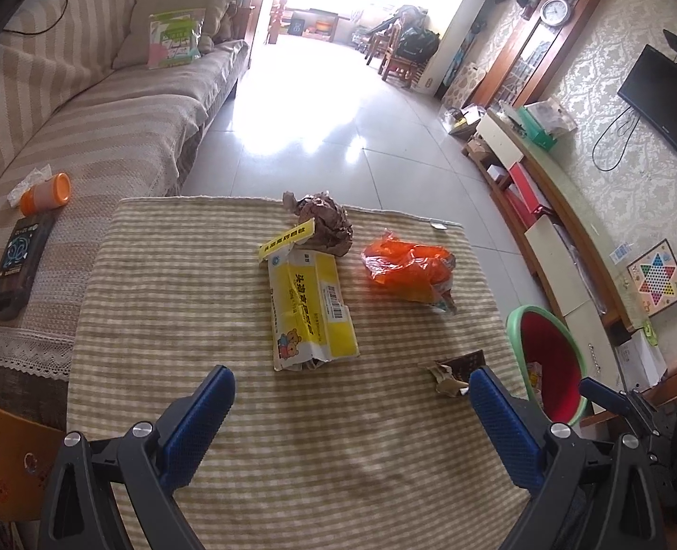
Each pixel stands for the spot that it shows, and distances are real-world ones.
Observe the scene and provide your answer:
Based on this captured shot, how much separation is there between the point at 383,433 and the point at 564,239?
1308 millimetres

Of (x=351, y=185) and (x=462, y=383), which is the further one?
(x=351, y=185)

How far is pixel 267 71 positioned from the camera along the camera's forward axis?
1833 mm

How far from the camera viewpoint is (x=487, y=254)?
1.20 m

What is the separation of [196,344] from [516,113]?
2.01 metres

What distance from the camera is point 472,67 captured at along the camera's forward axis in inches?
79.02

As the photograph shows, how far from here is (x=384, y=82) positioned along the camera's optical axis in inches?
92.06

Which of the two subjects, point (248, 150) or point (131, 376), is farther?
point (248, 150)

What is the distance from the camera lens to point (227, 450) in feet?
0.66

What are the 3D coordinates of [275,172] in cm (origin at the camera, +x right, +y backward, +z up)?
(-25.5, -110.6, 41.2)

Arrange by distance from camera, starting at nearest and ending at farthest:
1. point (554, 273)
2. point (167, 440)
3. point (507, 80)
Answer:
point (167, 440), point (554, 273), point (507, 80)

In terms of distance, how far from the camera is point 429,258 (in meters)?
0.32

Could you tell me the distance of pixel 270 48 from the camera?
232.1 centimetres

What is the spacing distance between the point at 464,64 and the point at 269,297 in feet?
10.11

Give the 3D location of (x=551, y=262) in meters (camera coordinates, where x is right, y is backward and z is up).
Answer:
(0.983, -1.086, 0.072)

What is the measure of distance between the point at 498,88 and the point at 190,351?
257.3cm

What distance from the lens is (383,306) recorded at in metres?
0.33

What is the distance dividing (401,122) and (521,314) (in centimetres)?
178.2

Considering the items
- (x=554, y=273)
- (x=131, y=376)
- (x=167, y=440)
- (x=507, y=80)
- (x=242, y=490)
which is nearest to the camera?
(x=167, y=440)

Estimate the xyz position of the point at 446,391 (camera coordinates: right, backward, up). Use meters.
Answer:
(0.112, -0.272, -0.122)

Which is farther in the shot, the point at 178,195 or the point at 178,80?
the point at 178,80

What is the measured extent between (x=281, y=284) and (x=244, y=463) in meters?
0.17

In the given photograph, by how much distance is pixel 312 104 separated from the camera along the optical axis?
5.231 feet
